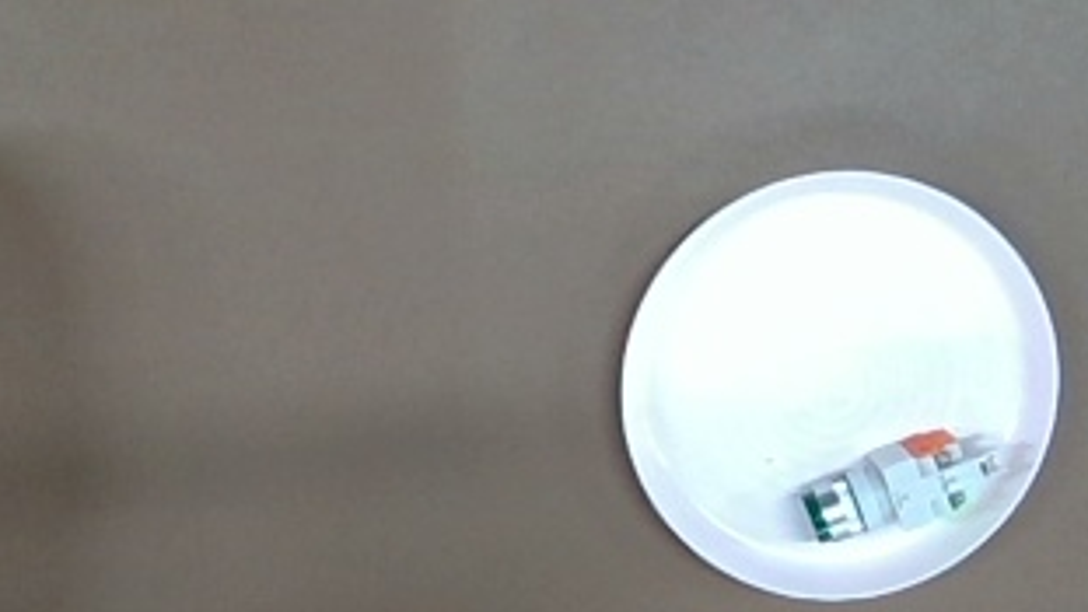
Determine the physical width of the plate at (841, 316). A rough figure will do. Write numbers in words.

one hundred eighty-five millimetres

